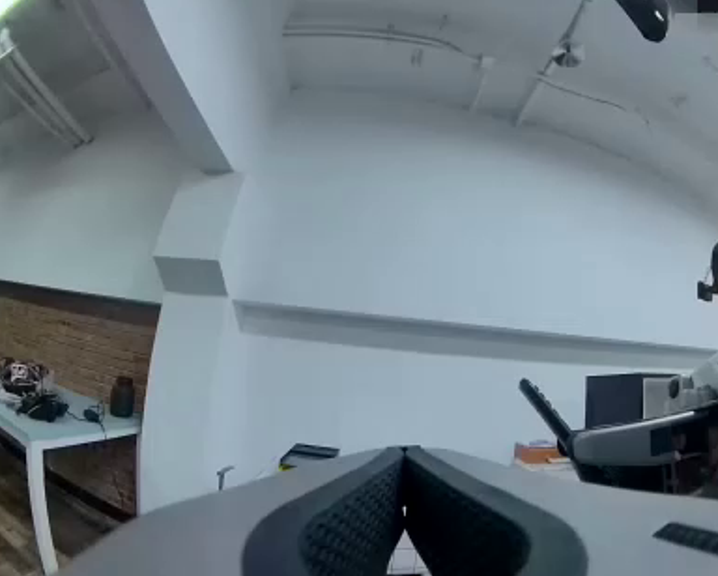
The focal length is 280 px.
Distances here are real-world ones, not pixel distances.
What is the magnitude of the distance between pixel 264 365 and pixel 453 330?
1038 millimetres

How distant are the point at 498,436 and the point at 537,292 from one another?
2.694 feet

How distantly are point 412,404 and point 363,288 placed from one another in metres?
0.649

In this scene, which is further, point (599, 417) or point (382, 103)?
point (382, 103)

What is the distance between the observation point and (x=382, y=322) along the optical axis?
1.494 metres

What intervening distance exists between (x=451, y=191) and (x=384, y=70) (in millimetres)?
979

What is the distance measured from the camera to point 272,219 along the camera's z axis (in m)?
1.540

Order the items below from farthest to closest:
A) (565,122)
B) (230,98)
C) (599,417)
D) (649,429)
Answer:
(565,122) → (230,98) → (599,417) → (649,429)

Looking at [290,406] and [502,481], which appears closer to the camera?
[502,481]

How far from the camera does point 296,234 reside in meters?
1.504

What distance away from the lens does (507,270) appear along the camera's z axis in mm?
1381

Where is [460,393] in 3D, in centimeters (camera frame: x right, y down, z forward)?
(52.9, 56.0, 135.8)

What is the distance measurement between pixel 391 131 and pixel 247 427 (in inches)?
76.18

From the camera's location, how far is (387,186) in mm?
1566

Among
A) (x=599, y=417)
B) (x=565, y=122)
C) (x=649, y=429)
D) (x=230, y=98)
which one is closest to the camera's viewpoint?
(x=649, y=429)

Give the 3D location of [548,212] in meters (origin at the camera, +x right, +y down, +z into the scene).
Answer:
(1.151, -0.490, 1.479)

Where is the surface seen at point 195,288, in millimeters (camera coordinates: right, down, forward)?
(-855, -3, 1409)

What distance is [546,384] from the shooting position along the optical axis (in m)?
1.328

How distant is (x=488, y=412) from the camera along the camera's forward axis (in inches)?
51.84

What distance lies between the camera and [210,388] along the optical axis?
1.273 meters

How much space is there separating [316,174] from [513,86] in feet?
4.611

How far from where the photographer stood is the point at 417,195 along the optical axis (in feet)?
5.048

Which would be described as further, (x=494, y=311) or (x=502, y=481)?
(x=494, y=311)
